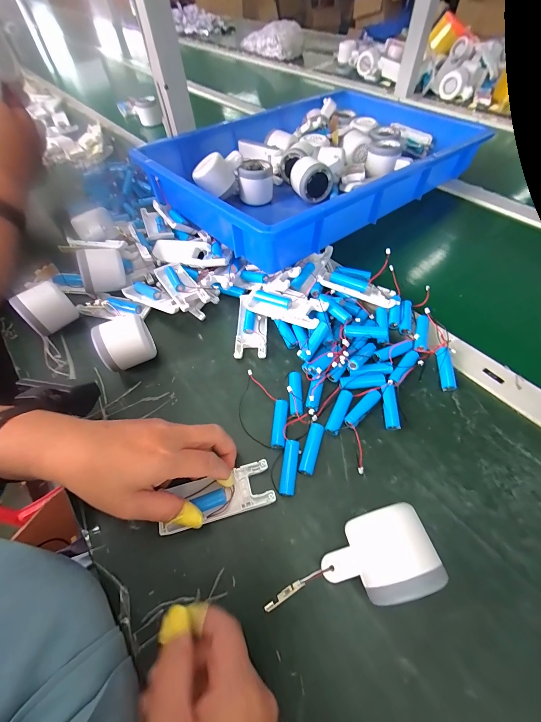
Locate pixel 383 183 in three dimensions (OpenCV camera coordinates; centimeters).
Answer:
(15.4, -24.2, 39.7)

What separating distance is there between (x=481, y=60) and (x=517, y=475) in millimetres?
1091

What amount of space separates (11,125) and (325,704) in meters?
0.801

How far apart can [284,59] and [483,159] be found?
783 mm

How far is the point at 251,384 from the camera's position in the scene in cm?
34.2

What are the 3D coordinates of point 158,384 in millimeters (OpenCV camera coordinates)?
(-136, 29, 352)

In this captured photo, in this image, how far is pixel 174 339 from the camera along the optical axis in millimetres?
394

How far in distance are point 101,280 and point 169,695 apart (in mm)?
432

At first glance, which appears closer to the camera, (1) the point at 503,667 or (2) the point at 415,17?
(1) the point at 503,667

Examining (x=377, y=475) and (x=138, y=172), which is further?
(x=138, y=172)

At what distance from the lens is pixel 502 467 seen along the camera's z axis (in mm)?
284

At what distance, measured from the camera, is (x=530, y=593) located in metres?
0.231

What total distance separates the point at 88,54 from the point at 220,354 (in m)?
2.740

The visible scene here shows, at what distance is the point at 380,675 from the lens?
0.689 ft

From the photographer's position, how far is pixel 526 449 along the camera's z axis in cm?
29.2

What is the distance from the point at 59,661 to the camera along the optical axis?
180mm

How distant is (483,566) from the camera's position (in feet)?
0.778

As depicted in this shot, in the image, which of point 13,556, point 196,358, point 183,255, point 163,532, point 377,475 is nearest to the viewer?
point 13,556

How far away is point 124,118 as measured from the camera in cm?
80.2

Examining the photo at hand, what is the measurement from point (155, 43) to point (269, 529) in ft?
2.174

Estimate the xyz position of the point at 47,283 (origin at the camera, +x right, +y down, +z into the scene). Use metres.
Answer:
(-0.285, -0.099, 0.371)

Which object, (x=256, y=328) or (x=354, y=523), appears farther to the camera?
(x=256, y=328)

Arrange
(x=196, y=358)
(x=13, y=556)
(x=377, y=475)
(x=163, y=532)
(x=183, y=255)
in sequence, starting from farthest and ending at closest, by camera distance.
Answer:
(x=183, y=255), (x=196, y=358), (x=377, y=475), (x=163, y=532), (x=13, y=556)
